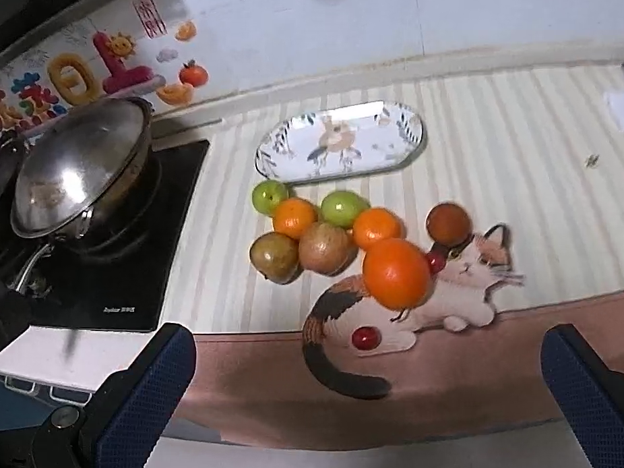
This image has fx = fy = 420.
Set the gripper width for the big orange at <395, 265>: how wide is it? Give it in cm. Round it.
A grasp on the big orange at <395, 265> requires a jaw opening of about 8 cm.
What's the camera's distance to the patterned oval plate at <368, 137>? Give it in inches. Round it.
The estimated depth of the patterned oval plate at <368, 137> from the camera is 27 in.
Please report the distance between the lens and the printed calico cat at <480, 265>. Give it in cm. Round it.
The printed calico cat at <480, 265> is at a depth of 50 cm.
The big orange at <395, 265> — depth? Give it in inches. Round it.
In camera coordinates, the big orange at <395, 265> has a depth of 18 in.
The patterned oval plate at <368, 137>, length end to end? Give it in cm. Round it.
Tip to tip, the patterned oval plate at <368, 137> measures about 28 cm.
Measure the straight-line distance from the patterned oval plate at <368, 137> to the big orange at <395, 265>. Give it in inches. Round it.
In the real scene, the patterned oval plate at <368, 137> and the big orange at <395, 265> are separated by 11 in, point to point.
